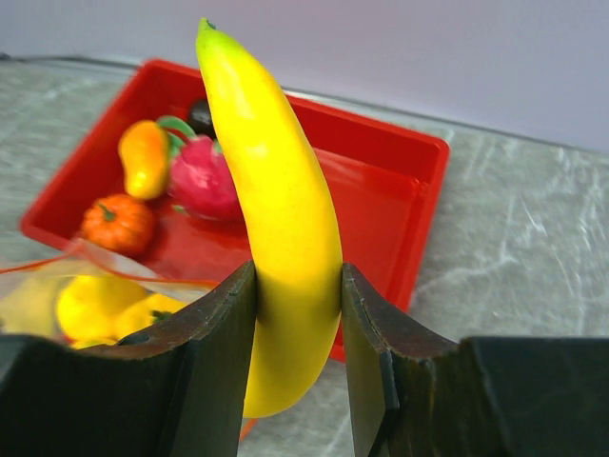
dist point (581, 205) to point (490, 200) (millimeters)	127
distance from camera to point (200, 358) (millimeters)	73
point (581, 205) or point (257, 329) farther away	point (581, 205)
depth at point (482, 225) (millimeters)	501
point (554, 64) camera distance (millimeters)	460
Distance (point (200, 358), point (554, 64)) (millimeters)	553
